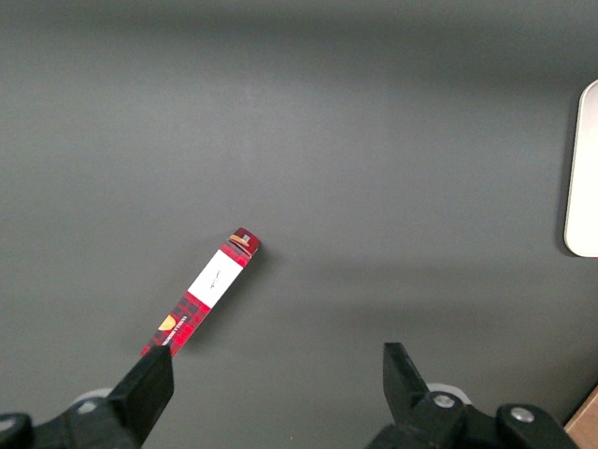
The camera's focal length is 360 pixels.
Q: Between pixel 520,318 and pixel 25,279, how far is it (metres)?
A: 0.783m
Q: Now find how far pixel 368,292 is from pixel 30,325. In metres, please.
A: 0.539m
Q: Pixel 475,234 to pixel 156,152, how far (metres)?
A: 0.498m
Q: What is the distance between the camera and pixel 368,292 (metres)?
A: 0.568m
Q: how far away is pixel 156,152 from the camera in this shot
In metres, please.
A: 0.537m
